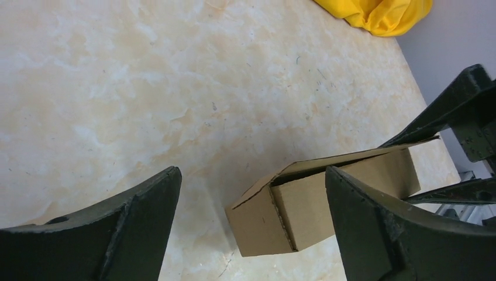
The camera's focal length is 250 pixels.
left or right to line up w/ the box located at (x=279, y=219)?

right

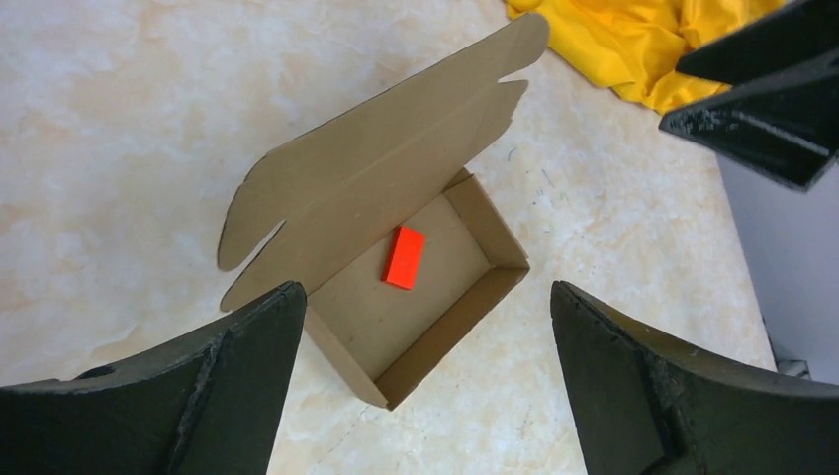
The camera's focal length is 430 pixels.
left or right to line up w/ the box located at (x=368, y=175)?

left

